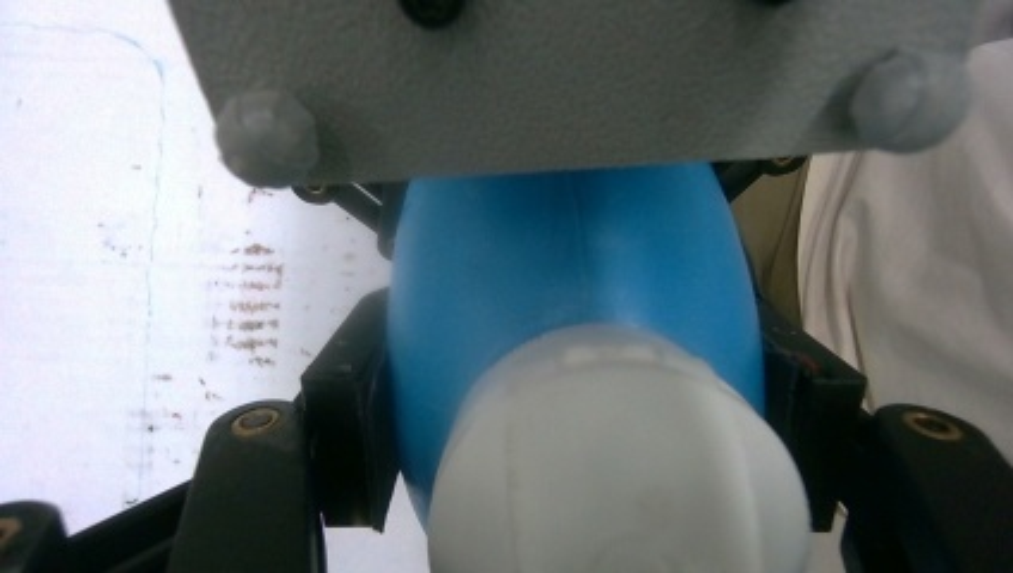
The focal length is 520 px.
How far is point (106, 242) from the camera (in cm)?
30.6
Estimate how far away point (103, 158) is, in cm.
30.4
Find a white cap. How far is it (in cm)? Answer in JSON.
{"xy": [617, 469], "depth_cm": 5.2}
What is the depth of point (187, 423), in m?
0.31
